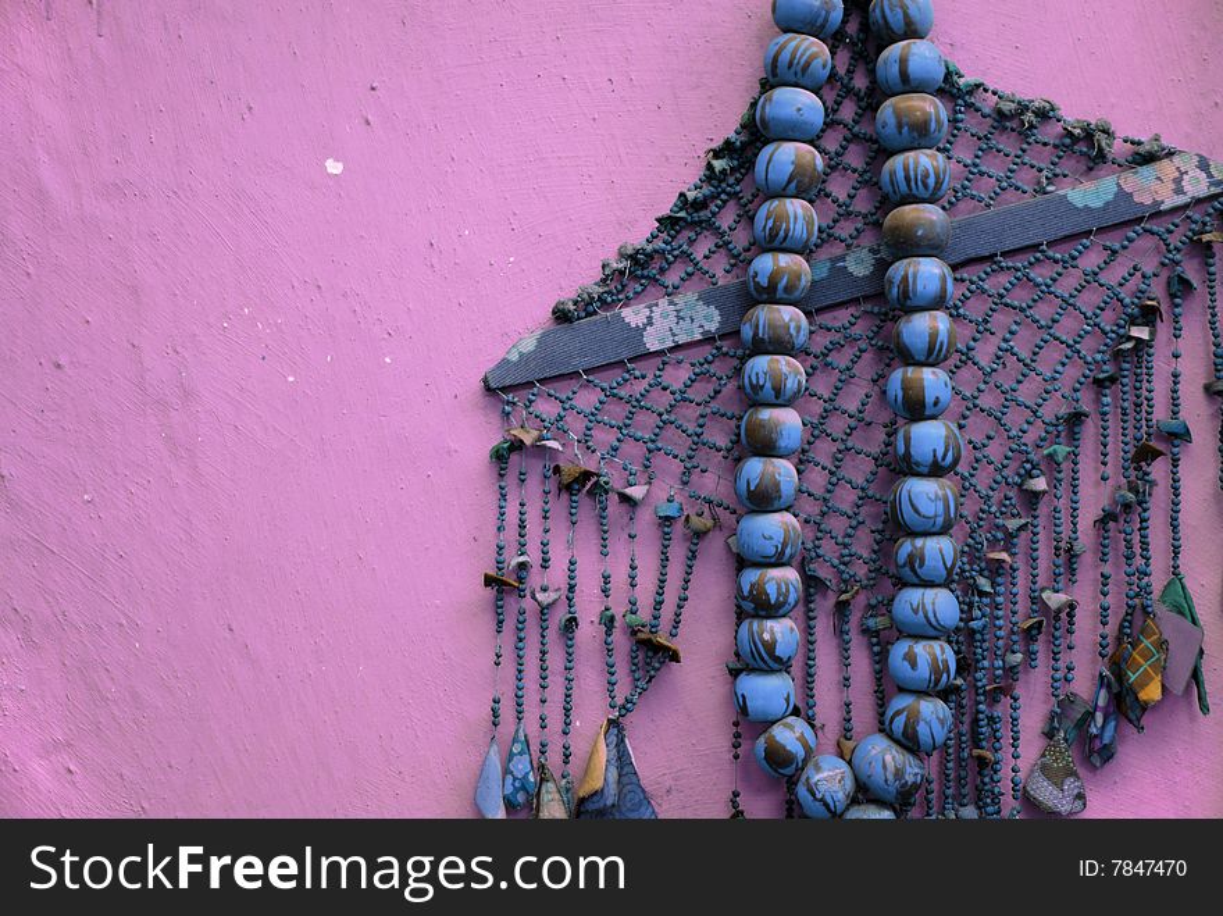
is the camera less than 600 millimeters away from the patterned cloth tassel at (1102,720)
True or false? False
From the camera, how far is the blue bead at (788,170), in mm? 875 millimeters
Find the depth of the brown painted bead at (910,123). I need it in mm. 870 millimeters
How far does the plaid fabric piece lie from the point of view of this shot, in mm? 879 millimeters
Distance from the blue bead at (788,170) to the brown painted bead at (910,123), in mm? 68 millimeters
